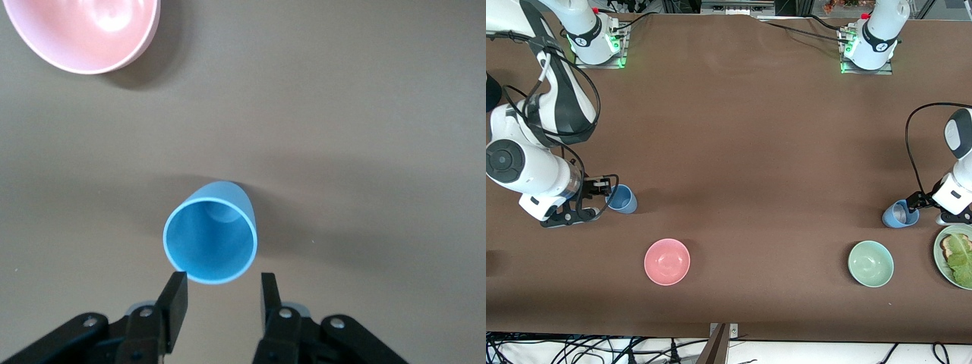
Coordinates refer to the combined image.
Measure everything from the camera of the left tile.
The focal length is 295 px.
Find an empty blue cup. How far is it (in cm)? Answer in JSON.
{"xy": [212, 239], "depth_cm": 31.8}
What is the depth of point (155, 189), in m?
0.346
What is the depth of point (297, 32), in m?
0.295
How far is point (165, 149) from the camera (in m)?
0.333
